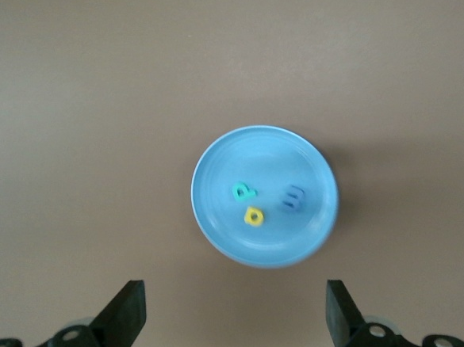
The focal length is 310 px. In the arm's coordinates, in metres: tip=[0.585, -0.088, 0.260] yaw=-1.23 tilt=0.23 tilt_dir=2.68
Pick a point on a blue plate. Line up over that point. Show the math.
Blue plate: pixel (265, 191)
Spot straight below the gripper: (280, 169)
Offset right in the image ~ -0.021 m
Offset up in the image ~ -0.032 m
Image right, in the arm's axes = (cos(yaw), sin(yaw)) = (cos(-1.23), sin(-1.23)) = (0.334, -0.942)
Image up, in the arm's axes = (-sin(yaw), cos(yaw)) = (0.942, 0.334)
Move = offset right * image right + offset up * image up = -0.021 * (0.334, -0.942) + (-0.032) * (0.942, 0.334) = (-0.037, 0.009) m
Goal = tip + move = (0.585, -0.088) + (-0.037, 0.009) = (0.548, -0.079) m
Length of the move = sqrt((-0.037)**2 + 0.009**2) = 0.038 m
Lined up to begin with (within 0.02 m)? 0.038 >= 0.02, so no
